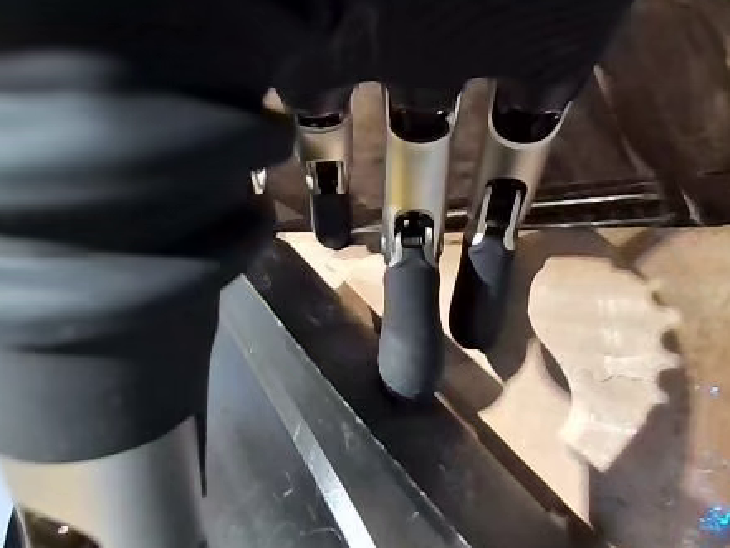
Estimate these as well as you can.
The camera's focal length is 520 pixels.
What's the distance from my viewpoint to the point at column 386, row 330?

About 127 mm

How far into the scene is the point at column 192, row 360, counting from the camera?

About 62 mm

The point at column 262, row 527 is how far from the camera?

About 135 mm

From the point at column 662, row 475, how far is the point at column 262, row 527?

About 100 mm

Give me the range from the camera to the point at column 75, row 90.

About 45 mm

